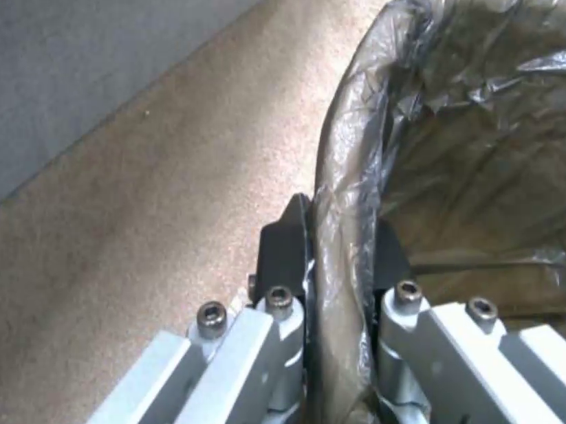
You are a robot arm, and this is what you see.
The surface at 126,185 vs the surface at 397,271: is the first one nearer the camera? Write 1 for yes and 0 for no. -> 0
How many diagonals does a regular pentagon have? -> A regular pentagon has five diagonals.
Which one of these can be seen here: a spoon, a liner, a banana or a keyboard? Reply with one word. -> Liner
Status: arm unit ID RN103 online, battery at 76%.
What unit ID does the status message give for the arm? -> The arm's unit ID is RN103.
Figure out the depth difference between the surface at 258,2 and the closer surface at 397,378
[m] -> 0.389 m
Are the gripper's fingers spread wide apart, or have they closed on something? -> The gripper is closed on the rim of the lined bin.
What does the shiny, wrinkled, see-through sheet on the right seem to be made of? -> Thin plastic film
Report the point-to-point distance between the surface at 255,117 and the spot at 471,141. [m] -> 0.258 m
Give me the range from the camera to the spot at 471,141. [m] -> 0.194 m
